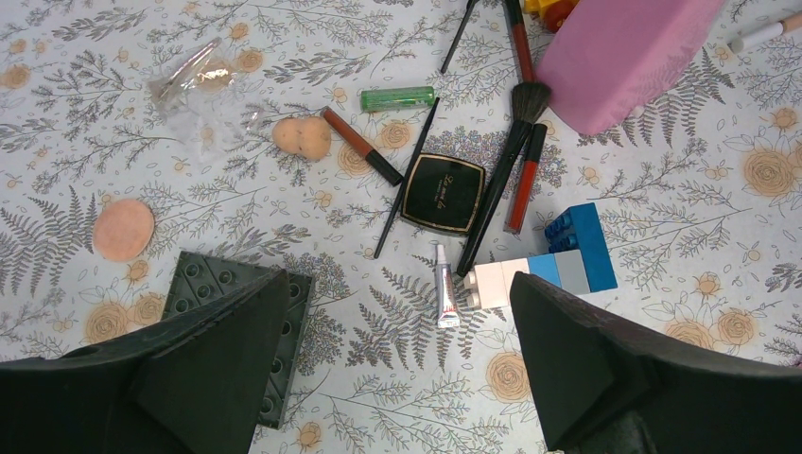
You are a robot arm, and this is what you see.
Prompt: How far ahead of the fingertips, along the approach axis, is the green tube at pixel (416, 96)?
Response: 26 centimeters

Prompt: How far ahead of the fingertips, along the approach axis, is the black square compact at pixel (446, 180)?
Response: 18 centimeters

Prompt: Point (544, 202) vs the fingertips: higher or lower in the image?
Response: Higher

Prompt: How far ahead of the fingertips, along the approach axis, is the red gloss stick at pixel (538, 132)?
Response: 22 centimeters

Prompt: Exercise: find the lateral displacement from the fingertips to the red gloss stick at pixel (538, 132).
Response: Right by 12 centimeters

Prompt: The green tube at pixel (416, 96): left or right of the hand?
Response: Right

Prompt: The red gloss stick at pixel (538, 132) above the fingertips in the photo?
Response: Yes

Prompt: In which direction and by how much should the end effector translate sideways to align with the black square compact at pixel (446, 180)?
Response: Right by 4 centimeters

